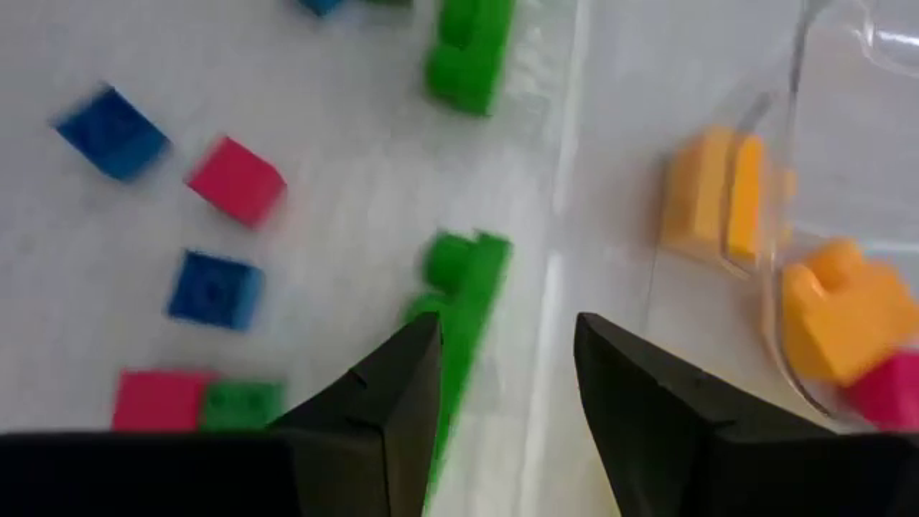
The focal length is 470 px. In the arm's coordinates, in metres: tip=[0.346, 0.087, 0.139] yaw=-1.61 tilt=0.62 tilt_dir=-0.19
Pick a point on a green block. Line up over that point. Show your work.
Green block: pixel (244, 402)
Spot straight below the gripper: (457, 358)
Offset right in the image ≈ -0.095 m
Offset up in the image ≈ -0.021 m
Image right, in the arm's axes = (cos(yaw), sin(yaw)) = (cos(-1.61), sin(-1.61)) = (-0.039, -0.999)
Image up, in the arm's axes = (-sin(yaw), cos(yaw)) = (0.999, -0.039)
Move = offset right · image right + offset up · image up = -0.095 · (-0.039, -0.999) + (-0.021) · (0.999, -0.039) = (-0.017, 0.096) m
New position = tip + move = (0.346, 0.087) + (-0.017, 0.096) = (0.329, 0.183) m
Length of the move = √((-0.017)² + 0.096²) = 0.097 m
Already lined up (within 0.02 m)? 0.097 ≥ 0.02, so no
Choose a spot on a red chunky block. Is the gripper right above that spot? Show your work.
Red chunky block: pixel (882, 395)
Spot straight below the gripper: (457, 358)
Offset right in the image ≈ 0.227 m
Offset up in the image ≈ -0.017 m
Image right, in the arm's axes = (cos(yaw), sin(yaw)) = (cos(-1.61), sin(-1.61)) = (-0.039, -0.999)
Image up, in the arm's axes = (-sin(yaw), cos(yaw)) = (0.999, -0.039)
Move = offset right · image right + offset up · image up = 0.227 · (-0.039, -0.999) + (-0.017) · (0.999, -0.039) = (-0.026, -0.226) m
New position = tip + move = (0.346, 0.087) + (-0.026, -0.226) = (0.320, -0.139) m
Length of the move = √((-0.026)² + (-0.226)²) = 0.227 m
Lined up (within 0.02 m)? 0.227 ≥ 0.02, so no
